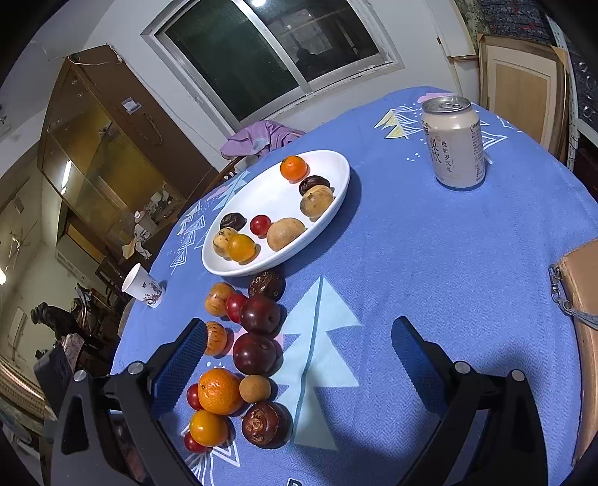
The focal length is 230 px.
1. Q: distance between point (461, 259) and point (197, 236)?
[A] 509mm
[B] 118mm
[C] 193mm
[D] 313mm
A
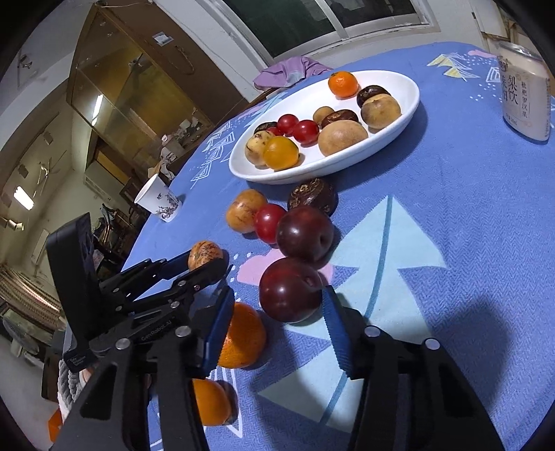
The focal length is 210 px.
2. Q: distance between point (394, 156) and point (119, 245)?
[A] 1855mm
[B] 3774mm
B
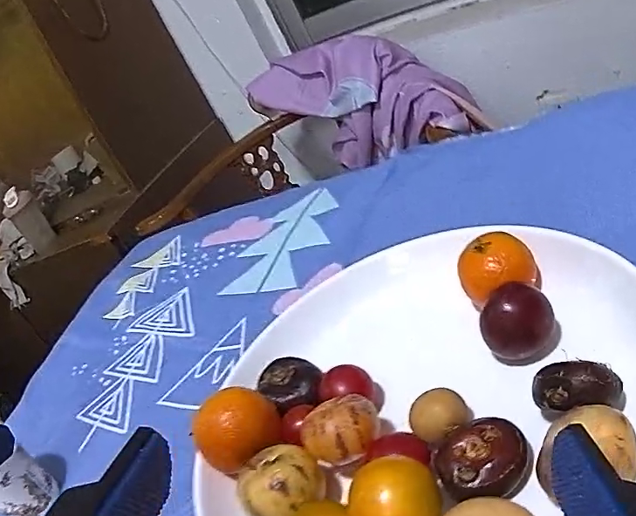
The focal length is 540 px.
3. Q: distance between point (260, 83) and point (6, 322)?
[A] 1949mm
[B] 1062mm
B
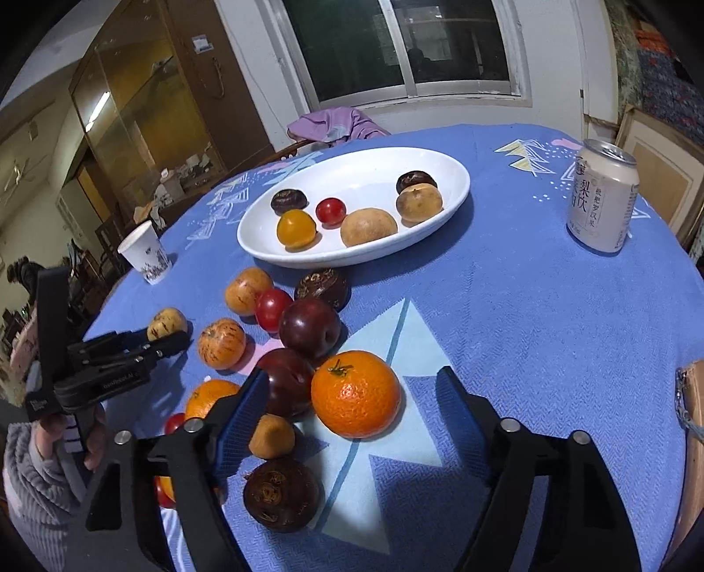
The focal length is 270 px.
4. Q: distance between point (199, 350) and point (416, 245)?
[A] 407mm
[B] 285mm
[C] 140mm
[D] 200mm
D
